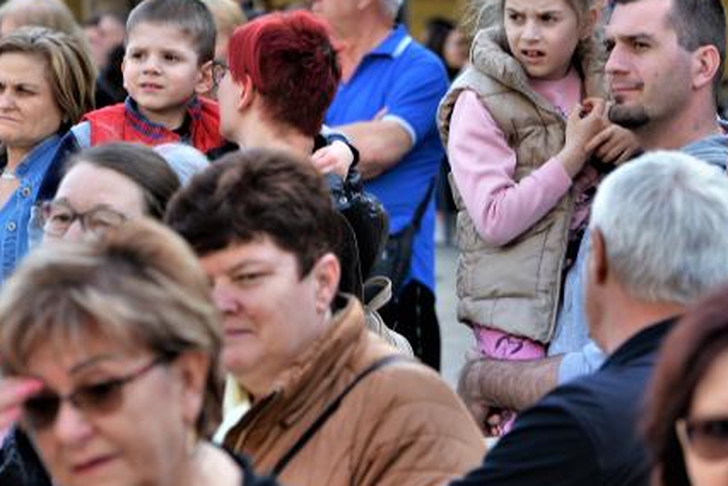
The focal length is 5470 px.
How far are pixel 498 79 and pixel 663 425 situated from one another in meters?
6.98

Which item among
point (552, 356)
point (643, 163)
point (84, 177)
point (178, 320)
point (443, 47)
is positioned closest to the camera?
point (178, 320)

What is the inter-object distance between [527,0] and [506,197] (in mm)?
630

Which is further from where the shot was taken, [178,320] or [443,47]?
[443,47]

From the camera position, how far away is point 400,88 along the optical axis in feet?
54.3

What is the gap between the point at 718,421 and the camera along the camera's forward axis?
6.46 meters

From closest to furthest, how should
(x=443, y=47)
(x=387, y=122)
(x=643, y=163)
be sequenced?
1. (x=643, y=163)
2. (x=387, y=122)
3. (x=443, y=47)

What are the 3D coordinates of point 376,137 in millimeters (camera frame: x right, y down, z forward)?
(38, -310, 16138)

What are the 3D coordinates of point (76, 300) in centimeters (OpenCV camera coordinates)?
(-38, 7, 714)

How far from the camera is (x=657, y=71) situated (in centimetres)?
1278

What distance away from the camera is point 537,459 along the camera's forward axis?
814 centimetres

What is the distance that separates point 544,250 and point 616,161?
0.96 ft

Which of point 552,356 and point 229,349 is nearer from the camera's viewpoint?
point 229,349

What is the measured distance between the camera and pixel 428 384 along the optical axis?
9.00 metres

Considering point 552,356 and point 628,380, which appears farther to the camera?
point 552,356

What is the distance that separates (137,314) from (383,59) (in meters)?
9.82

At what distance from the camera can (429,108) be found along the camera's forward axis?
16.6 metres

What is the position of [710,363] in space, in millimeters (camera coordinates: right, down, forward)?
(413, 144, 6522)

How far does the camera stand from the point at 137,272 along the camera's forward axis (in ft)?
24.0

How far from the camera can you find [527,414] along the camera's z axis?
8299mm

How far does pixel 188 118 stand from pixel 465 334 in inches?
587

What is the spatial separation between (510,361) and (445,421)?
9.04 ft

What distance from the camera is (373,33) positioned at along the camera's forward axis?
55.9ft
